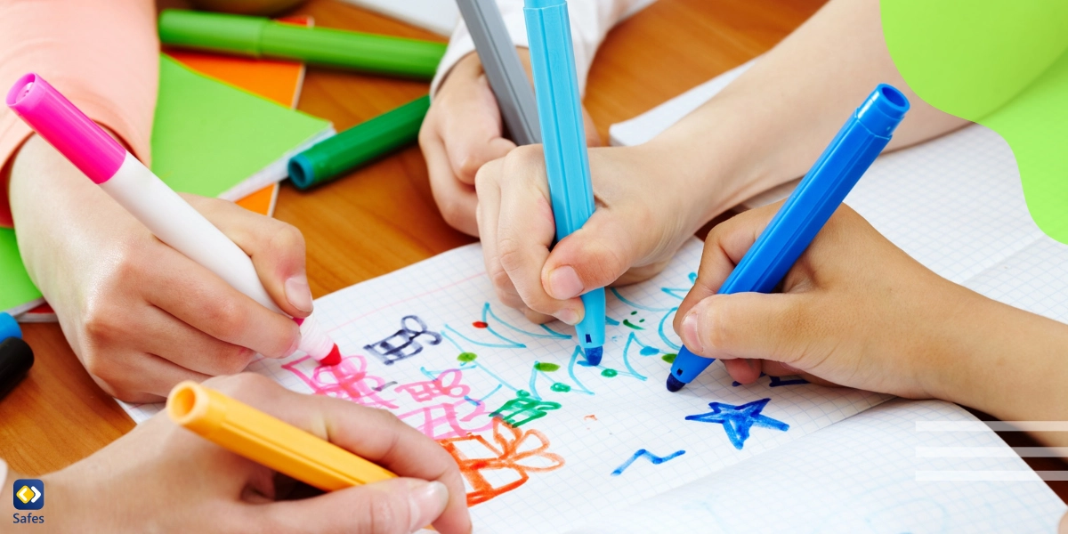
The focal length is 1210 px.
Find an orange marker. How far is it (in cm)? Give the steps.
Pixel: (269, 439)
Endpoints: (166, 399), (393, 477)
Apparent size = √((393 - 166)² + (477 - 399)²) = 240 px
Physical size ≈ 7.5 cm
Depth = focal length · physical size / apparent size = 1210 · 7.5 / 240 = 37.8 cm
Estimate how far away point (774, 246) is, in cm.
49.1
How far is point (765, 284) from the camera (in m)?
0.51
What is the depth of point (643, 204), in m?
0.55
